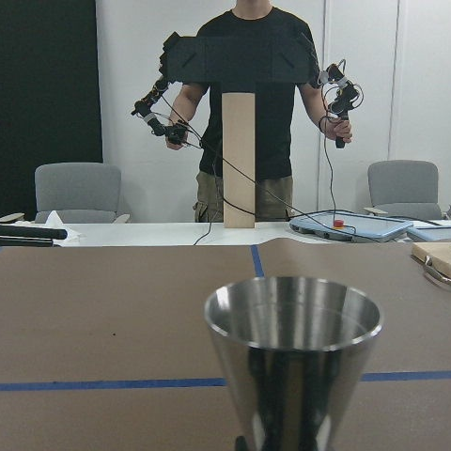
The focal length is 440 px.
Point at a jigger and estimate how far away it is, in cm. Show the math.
Location: (307, 371)
Edge pixels: (221, 364), (363, 364)
Size in pixels = 363 - 221 = 142 px
Actual size ≈ 6.0 cm
Depth = focal length * actual size / size in pixels = 440 * 6.0 / 142 = 18.6 cm
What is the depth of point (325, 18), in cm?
243.2
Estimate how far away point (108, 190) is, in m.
2.259
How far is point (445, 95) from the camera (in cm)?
258.6
